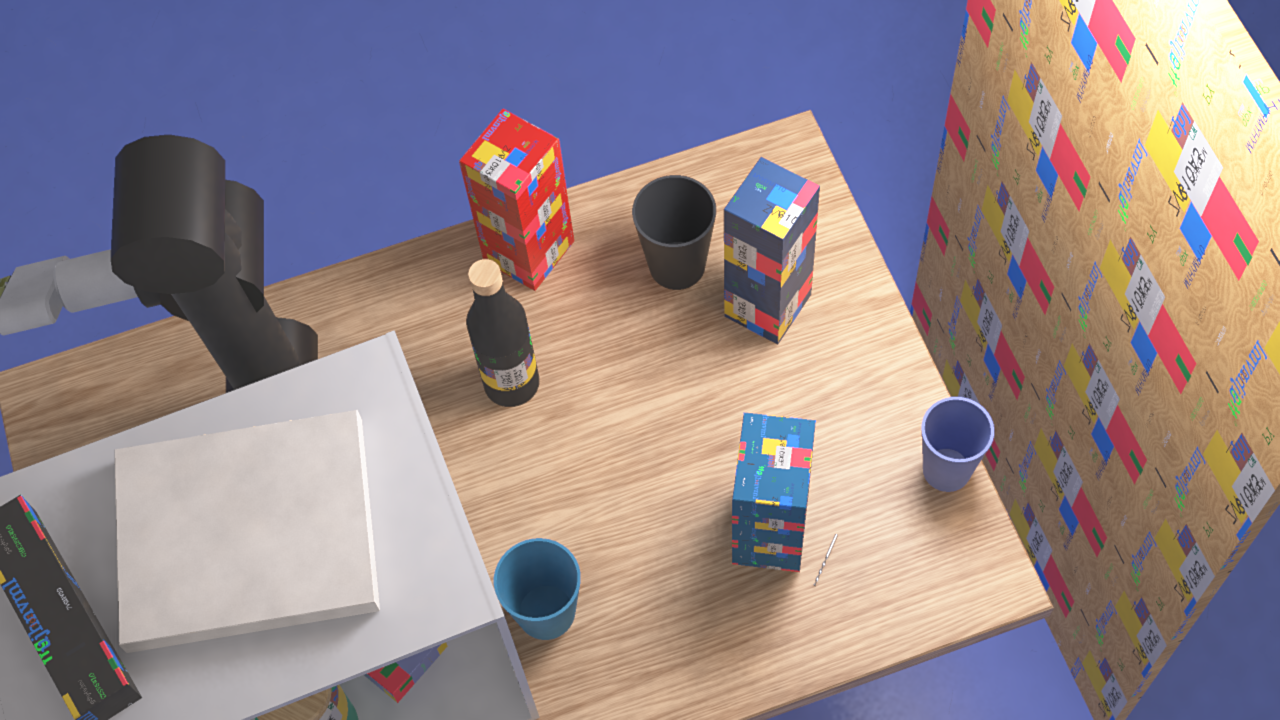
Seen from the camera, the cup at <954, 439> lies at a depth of 5.9 ft.
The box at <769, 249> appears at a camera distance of 5.7 ft.
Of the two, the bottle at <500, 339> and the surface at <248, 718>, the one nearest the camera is the surface at <248, 718>.
